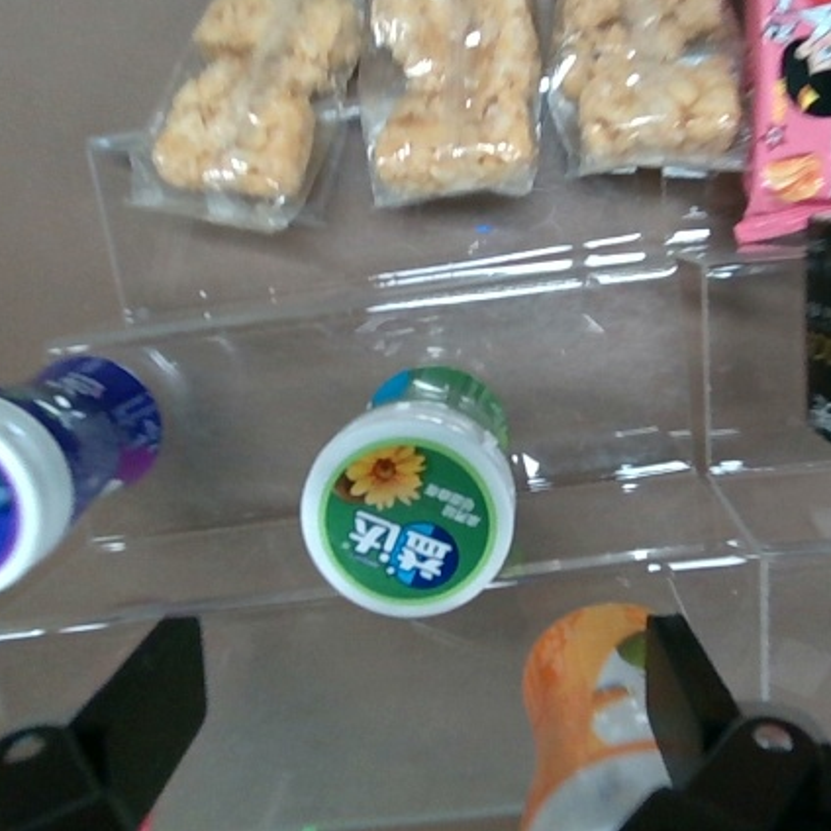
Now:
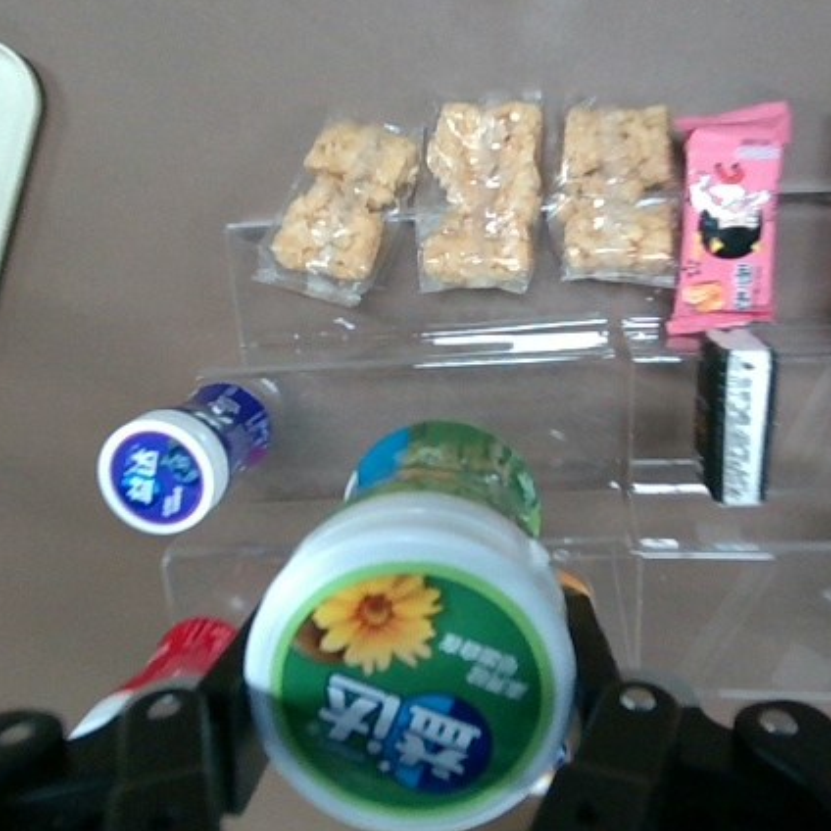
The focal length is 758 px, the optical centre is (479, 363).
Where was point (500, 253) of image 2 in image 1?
[489, 138]
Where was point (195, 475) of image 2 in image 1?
[3, 496]
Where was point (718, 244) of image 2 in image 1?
[810, 95]
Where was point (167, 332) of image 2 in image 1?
[22, 307]
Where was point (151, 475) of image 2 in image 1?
out of view
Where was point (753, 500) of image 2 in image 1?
out of view
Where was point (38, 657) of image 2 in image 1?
out of view
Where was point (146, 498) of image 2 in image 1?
out of view
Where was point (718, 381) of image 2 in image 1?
out of view
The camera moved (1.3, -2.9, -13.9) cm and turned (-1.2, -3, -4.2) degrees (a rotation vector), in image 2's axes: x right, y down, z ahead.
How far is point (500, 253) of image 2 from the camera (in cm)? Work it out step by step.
In image 1: (489, 138)
Lens distortion: small
With the camera's turn undone = (489, 138) rotated by (1.2, 3, 4.2) degrees = (546, 123)
Disparity in y = 123 - 253 = -130 px
Pixels from centre = 123 - 363 = -240 px
Depth = (focal length × move down - pixels from centre × move ahead) / disparity = (758 × (-2.9) - (-240) × (-13.9)) / (-130) = (-2198.2 - 3336) / (-130) = -5534.2 / (-130) = 42.6 cm
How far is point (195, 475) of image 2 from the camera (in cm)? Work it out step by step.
In image 1: (3, 496)
Lens distortion: small
With the camera's turn undone = (3, 496) rotated by (1.2, 3, 4.2) degrees = (50, 443)
Disparity in x = 50 - 195 = -145 px
Pixels from centre = 50 - 479 = -429 px
Depth = (focal length × move right - pixels from centre × move ahead) / disparity = (758 × 1.3 - (-429) × (-13.9)) / (-145) = (985.4 - 5963.1) / (-145) = -4977.7 / (-145) = 34.3 cm
